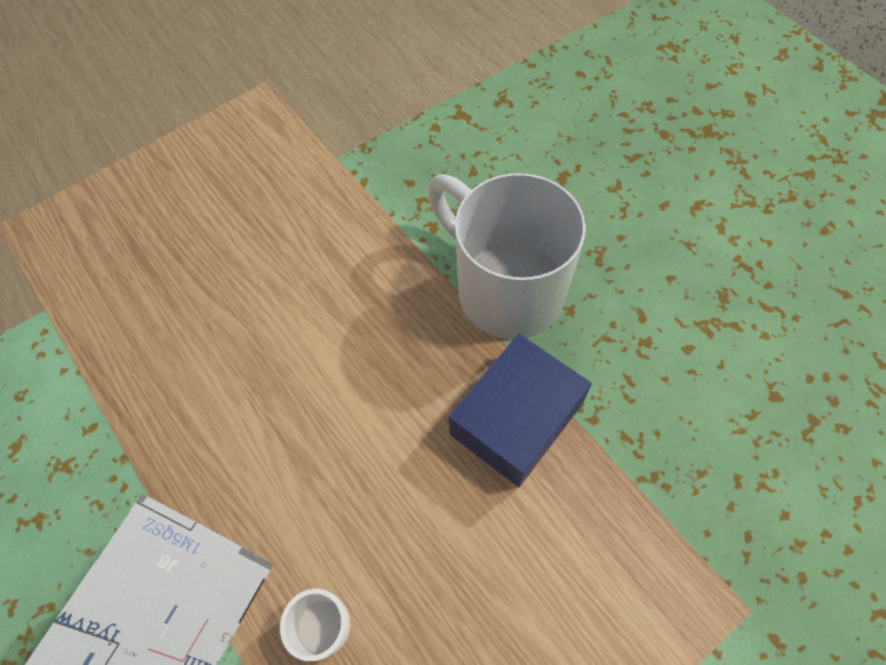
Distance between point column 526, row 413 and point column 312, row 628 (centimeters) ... 15.6
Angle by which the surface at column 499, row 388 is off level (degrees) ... 0
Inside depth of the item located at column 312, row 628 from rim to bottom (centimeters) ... 2.3
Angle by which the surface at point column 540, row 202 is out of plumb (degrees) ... 1
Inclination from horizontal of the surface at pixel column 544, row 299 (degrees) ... 89
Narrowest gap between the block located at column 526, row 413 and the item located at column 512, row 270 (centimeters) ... 1.1
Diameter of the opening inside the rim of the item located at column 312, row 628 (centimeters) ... 2.7
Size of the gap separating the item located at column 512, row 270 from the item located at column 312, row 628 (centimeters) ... 17.4
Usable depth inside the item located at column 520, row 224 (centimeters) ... 6.7
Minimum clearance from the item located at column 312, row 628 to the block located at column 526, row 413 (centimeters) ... 10.5
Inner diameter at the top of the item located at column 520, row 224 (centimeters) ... 6.8
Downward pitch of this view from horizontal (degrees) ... 63
